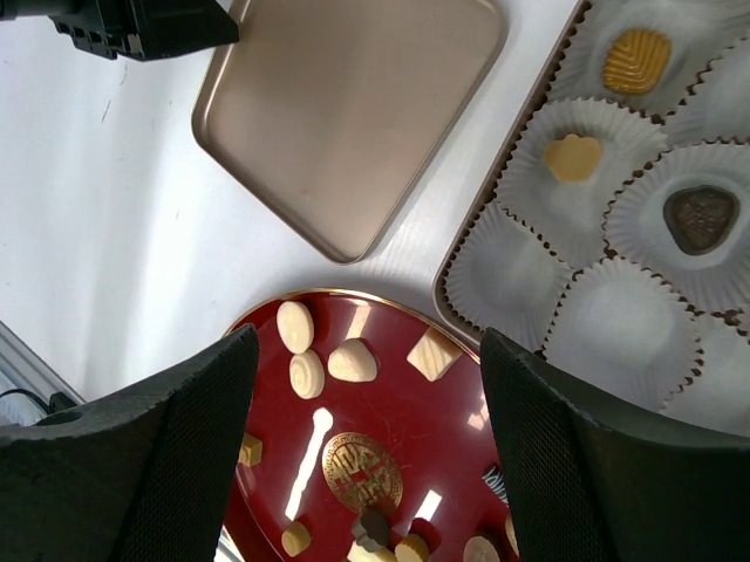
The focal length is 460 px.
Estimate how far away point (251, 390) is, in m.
0.137
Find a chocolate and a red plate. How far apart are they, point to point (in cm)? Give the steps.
Chocolate: at (701, 213), depth ≈ 21.1 cm
Red plate: at (404, 439), depth ≈ 32.5 cm
Gap in the image plane ≈ 19.5 cm
Depth gap = 32.5 − 21.1 = 11.4 cm
Total distance = √(gap in the image plane² + depth gap²) = √(19.5² + 11.4²) = 22.6 cm
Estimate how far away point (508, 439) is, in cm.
11.9
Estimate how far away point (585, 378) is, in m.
0.246
